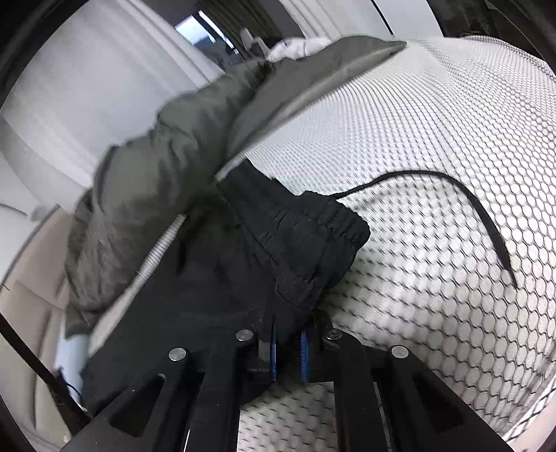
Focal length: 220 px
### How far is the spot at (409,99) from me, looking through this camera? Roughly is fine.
21 centimetres

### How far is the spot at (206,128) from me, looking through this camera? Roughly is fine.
47 centimetres

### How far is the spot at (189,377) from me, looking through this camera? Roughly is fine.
6 centimetres

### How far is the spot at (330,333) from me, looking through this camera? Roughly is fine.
8 centimetres

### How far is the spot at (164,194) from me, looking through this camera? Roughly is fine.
47 centimetres

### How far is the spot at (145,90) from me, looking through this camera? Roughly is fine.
122 centimetres

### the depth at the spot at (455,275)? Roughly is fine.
9 centimetres

